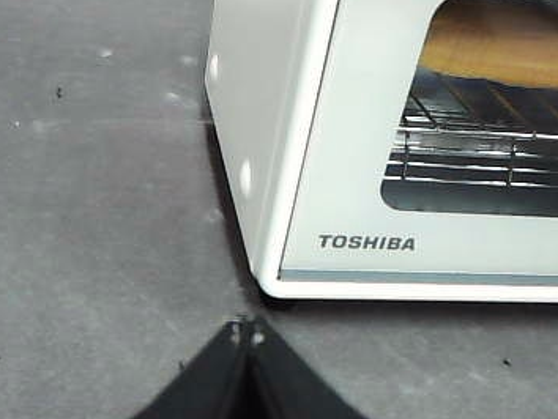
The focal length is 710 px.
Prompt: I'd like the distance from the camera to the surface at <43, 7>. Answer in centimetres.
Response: 61.3cm

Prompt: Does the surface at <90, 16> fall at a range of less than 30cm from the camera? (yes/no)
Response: no

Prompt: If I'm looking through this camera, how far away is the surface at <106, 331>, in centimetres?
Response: 29.9cm

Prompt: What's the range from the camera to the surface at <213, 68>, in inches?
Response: 16.4in

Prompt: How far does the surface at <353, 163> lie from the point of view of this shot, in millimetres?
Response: 266mm

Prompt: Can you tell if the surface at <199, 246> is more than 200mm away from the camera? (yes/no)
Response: yes

